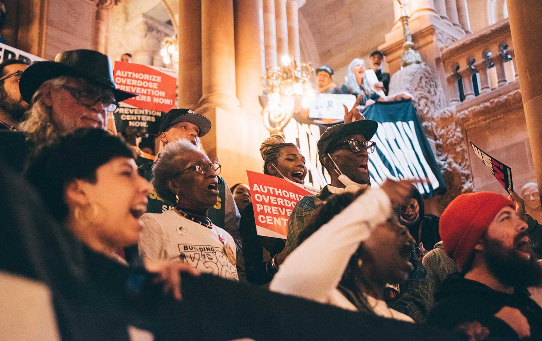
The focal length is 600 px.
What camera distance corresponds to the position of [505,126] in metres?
10.5

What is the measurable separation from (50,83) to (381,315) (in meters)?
2.06

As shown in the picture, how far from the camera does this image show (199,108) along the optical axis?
9.09 metres

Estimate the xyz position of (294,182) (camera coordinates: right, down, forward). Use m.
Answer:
(0.21, 0.10, 5.26)

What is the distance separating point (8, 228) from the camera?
149cm

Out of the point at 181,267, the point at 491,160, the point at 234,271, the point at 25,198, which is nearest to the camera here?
the point at 25,198

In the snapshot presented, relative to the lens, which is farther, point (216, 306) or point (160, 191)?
point (160, 191)

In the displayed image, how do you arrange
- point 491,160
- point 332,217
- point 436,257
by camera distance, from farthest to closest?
point 491,160 > point 436,257 > point 332,217

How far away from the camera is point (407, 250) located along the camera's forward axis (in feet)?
8.25

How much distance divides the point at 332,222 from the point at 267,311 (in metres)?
0.42

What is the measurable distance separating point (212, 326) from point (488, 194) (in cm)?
200

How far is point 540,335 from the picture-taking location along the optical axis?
9.37ft

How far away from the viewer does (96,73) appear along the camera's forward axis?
3.28m

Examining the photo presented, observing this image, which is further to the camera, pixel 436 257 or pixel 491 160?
pixel 491 160

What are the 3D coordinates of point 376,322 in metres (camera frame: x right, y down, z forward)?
(0.37, 0.54, 2.13)

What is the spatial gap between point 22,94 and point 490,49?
946cm

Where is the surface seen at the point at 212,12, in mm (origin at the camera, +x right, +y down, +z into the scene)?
(-923, -2516, 9578)

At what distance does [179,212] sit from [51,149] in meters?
1.60

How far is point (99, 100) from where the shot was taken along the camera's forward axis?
3230 millimetres

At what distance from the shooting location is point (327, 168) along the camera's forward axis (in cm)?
446

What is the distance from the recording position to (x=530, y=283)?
3.14 meters

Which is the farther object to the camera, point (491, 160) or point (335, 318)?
point (491, 160)

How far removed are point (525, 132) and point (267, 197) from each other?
700 cm
